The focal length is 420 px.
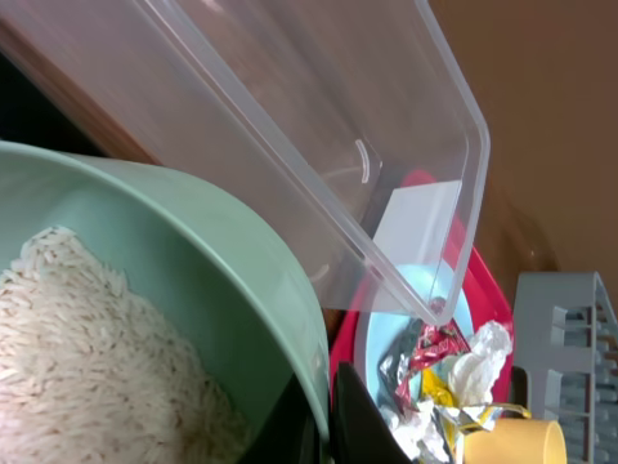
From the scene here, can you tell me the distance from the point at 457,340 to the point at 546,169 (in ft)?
1.093

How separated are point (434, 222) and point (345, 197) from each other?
79 millimetres

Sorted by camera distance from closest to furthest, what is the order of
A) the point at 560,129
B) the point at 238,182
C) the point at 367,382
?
the point at 238,182
the point at 367,382
the point at 560,129

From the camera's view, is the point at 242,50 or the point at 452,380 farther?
the point at 452,380

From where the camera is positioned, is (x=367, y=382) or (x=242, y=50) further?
(x=367, y=382)

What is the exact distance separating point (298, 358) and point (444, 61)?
0.286m

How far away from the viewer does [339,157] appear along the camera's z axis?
1.133 feet

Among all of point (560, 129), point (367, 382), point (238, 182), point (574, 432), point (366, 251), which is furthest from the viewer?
point (560, 129)

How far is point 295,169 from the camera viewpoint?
0.566 ft

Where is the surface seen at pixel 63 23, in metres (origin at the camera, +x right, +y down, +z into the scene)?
(-0.120, -0.102, 0.209)

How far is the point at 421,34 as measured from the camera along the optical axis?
0.942 ft

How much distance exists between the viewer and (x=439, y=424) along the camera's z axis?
0.348m

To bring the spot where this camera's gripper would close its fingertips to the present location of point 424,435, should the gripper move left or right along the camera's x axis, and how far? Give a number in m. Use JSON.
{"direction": "right", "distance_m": 0.084}

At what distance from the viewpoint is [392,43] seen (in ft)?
0.981

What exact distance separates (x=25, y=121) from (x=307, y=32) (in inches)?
8.26

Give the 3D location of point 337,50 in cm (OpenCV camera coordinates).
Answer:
(2.3, -13.9, 32.0)

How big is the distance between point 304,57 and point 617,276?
25.37 inches

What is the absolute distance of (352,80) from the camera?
335 mm

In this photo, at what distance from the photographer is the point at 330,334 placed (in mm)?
309

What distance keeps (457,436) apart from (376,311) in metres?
0.185

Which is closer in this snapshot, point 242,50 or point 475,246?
point 242,50

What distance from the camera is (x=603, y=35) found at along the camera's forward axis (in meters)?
0.423

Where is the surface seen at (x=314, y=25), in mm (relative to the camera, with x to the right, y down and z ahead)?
(5, -154, 312)

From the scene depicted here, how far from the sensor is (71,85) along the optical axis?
0.207m

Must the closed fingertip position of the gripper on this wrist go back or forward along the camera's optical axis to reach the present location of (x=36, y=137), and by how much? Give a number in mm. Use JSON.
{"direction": "forward", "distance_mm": 89}

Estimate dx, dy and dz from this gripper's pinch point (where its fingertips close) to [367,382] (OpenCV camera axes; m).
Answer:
(0.041, 0.079, 0.216)

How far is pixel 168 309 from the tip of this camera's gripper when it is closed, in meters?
0.052
